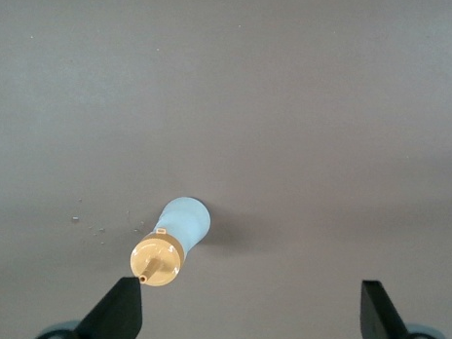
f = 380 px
- How far left or right should I steer the arm to line up with the bottle @ (156, 259)?
- left 114 mm
- In the direction the fingers point, how far is the bottle @ (156, 259) ahead of the jaws?
- about 218 mm
